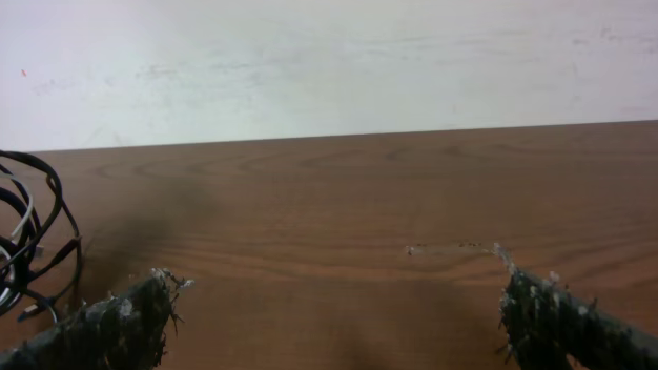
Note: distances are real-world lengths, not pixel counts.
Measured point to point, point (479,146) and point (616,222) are 21 cm apart.
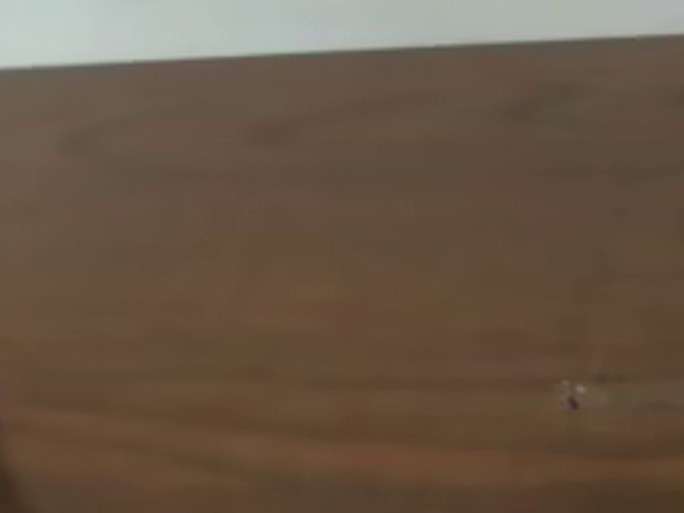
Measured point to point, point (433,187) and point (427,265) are 6 cm apart.
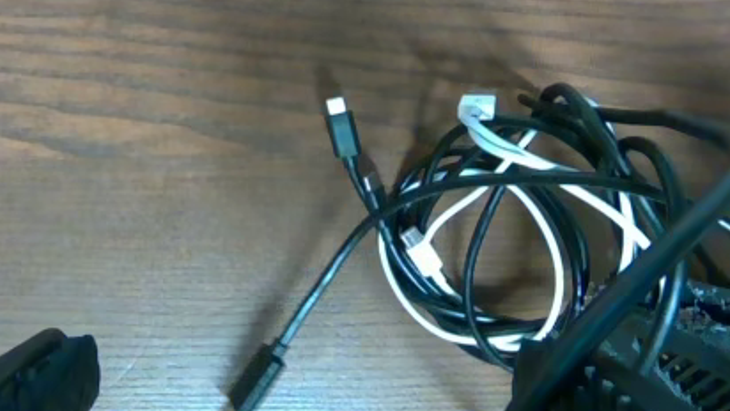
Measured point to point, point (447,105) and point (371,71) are 4 cm apart.
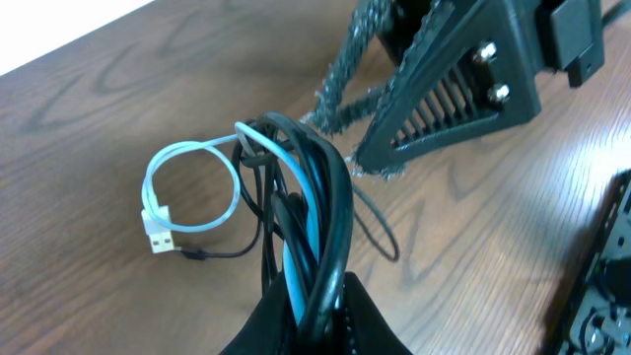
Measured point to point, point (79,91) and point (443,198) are 51 cm apart.
